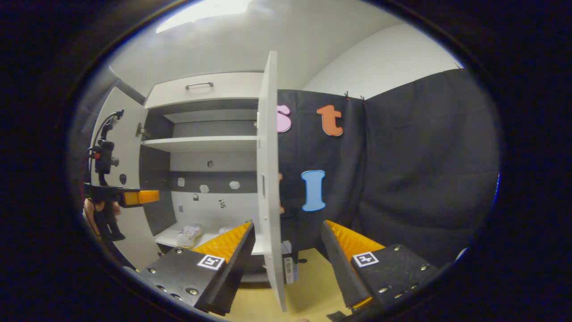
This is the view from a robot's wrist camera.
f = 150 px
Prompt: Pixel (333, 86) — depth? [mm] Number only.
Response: 1475

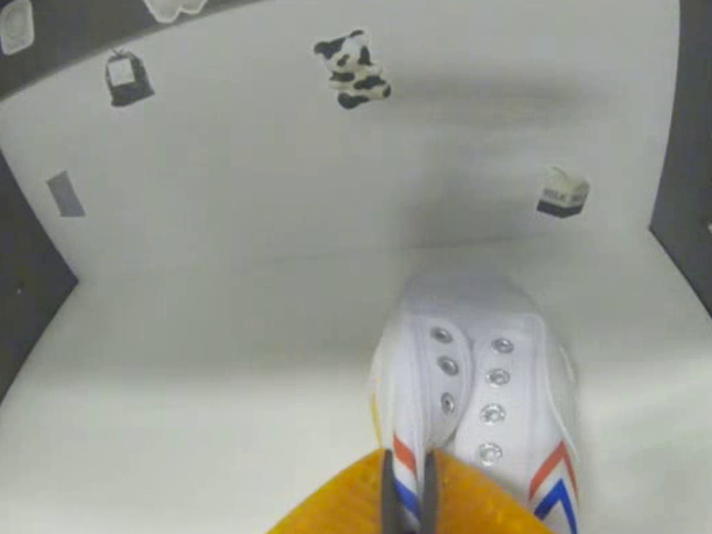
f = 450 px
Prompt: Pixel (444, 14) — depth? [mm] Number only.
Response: 203

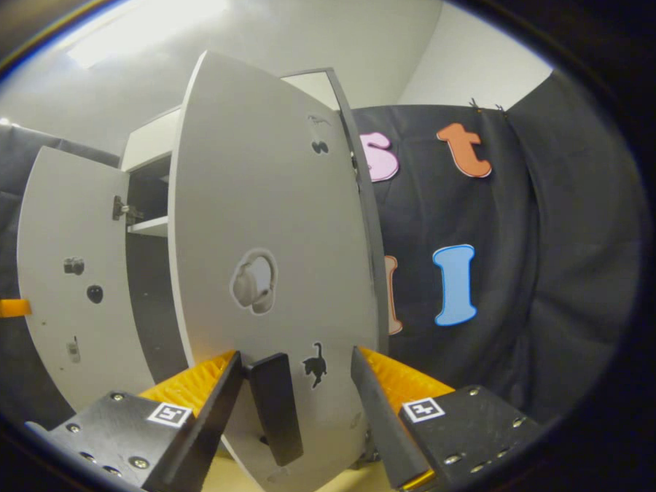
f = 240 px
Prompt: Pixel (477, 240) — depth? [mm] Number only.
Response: 698

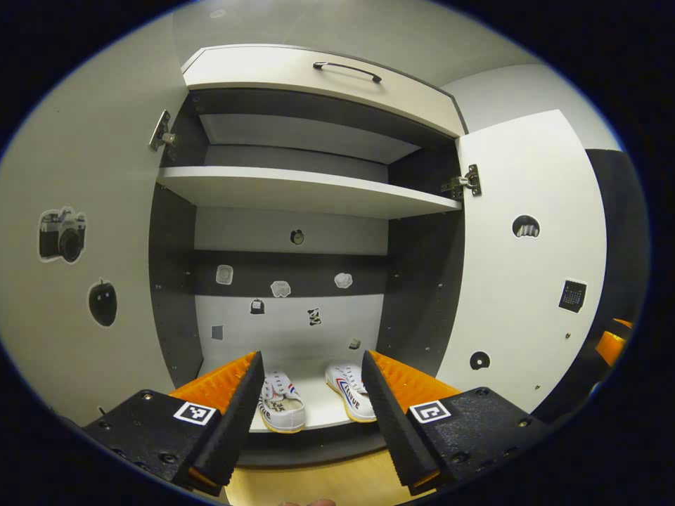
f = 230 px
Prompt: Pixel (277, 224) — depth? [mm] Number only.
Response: 465

